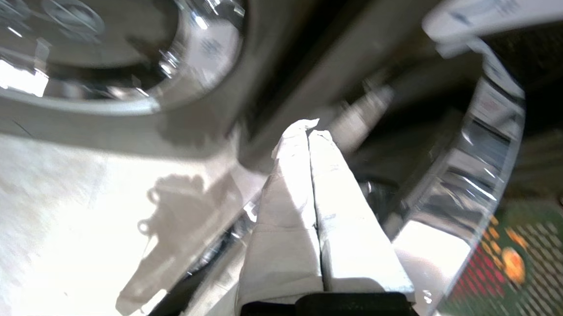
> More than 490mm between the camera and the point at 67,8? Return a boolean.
false
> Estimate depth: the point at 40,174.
81.4cm
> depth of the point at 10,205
77.6cm
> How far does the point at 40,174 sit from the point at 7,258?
21.3cm
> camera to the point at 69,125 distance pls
71.3cm
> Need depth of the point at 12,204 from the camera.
77.8cm
